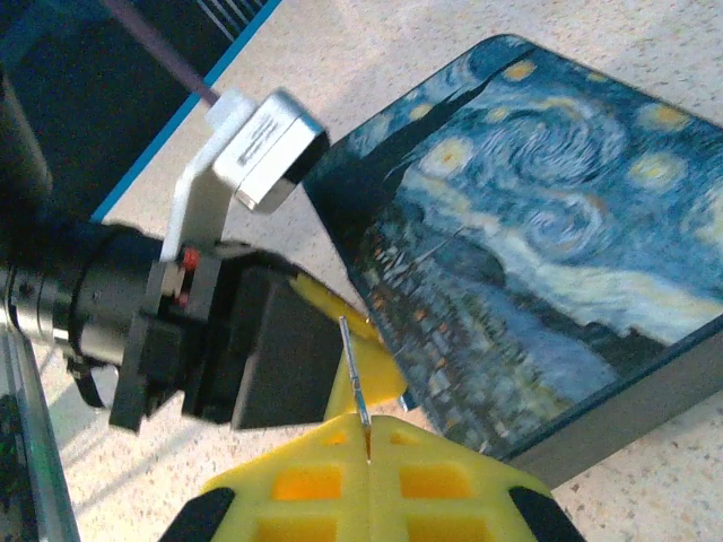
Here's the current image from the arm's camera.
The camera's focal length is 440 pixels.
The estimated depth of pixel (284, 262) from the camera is 197 millimeters.
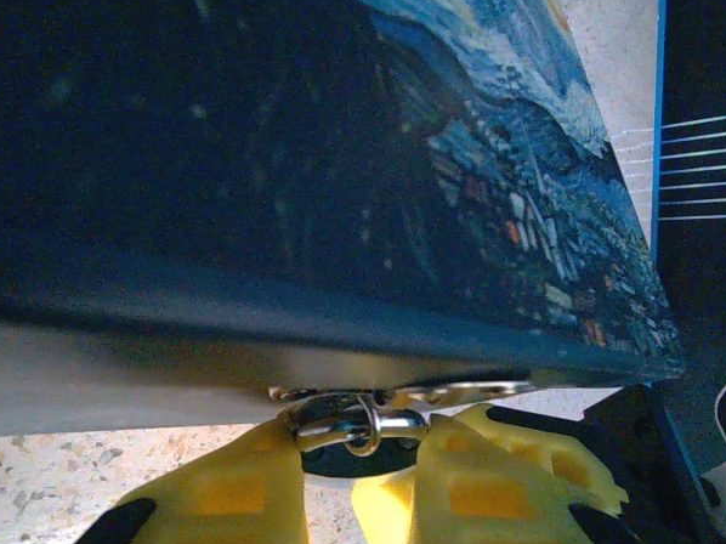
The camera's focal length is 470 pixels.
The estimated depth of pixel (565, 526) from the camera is 58 millimeters.
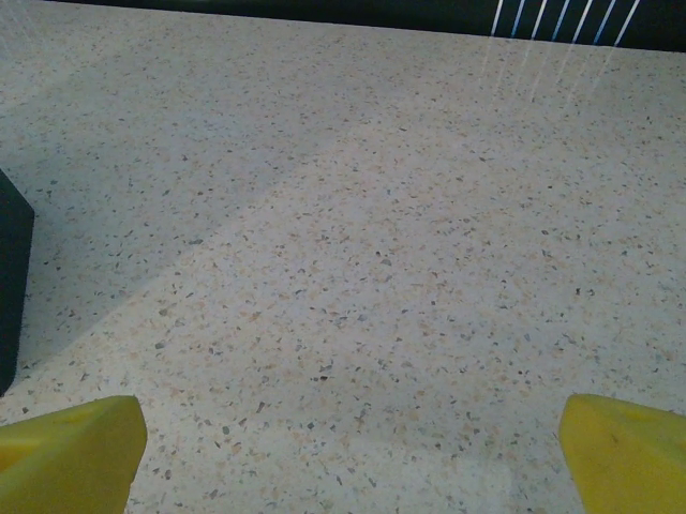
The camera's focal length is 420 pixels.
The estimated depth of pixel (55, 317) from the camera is 194 millimeters.
